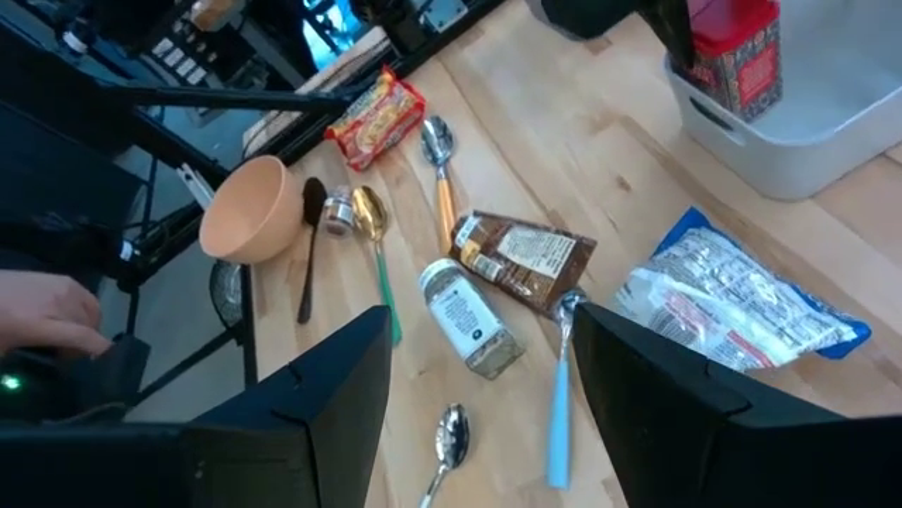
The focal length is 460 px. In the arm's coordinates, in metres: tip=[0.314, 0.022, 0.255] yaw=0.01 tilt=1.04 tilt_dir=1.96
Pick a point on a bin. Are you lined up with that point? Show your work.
Bin: at (832, 134)
Going straight down, the gripper lands at: (681, 462)
Offset right in the picture ~ 0.139 m
Offset up in the picture ~ 0.166 m
Picture right, in the arm's axes = (cos(yaw), sin(yaw)) = (cos(0.01), sin(0.01)) = (1.000, 0.010)
Picture up, in the arm's axes = (-sin(yaw), cos(yaw)) = (-0.010, 1.000)
Move = offset right * picture right + offset up * picture up = 0.139 * (1.000, 0.010) + 0.166 * (-0.010, 1.000) = (0.137, 0.167) m
Goal = tip + move = (0.314, 0.022) + (0.137, 0.167) = (0.451, 0.189) m
Length of the move = sqrt(0.137**2 + 0.167**2) = 0.216 m
Lined up (within 0.02 m)? 0.216 >= 0.02, so no
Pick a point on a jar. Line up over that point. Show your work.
Jar: at (733, 58)
Going straight down, the gripper lands at: (681, 462)
Offset right in the picture ~ 0.103 m
Offset up in the picture ~ 0.218 m
Picture right, in the arm's axes = (cos(yaw), sin(yaw)) = (cos(0.01), sin(0.01)) = (1.000, 0.010)
Picture up, in the arm's axes = (-sin(yaw), cos(yaw)) = (-0.010, 1.000)
Move = offset right * picture right + offset up * picture up = 0.103 * (1.000, 0.010) + 0.218 * (-0.010, 1.000) = (0.101, 0.219) m
Goal = tip + move = (0.314, 0.022) + (0.101, 0.219) = (0.415, 0.241) m
Length of the move = sqrt(0.101**2 + 0.219**2) = 0.241 m
Lined up before the move (within 0.02 m)? 0.241 >= 0.02, so no
